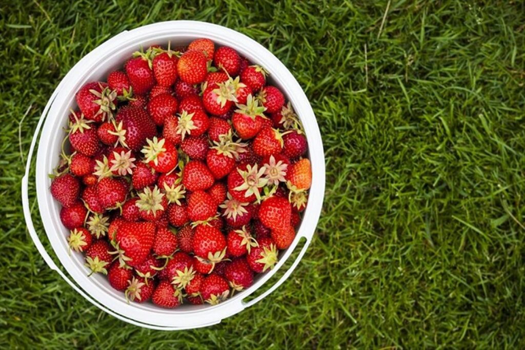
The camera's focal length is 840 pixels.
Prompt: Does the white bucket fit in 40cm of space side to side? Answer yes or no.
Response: Yes

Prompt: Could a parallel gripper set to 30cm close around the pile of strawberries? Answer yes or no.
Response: Yes

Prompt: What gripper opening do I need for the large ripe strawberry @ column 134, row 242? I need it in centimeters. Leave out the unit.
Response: 3.6

